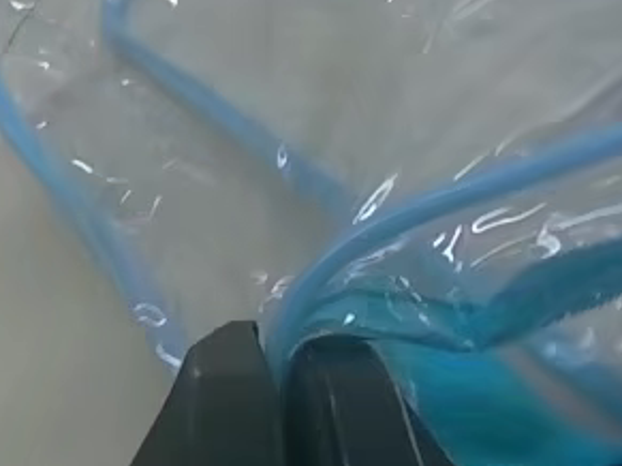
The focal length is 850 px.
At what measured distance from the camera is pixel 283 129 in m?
0.175

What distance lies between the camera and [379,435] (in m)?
0.069

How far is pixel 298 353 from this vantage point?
8.3cm

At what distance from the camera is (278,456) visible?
0.221 feet

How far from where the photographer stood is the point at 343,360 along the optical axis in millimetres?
79

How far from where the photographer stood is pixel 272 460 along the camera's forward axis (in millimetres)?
66

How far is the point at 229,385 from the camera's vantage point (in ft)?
0.242
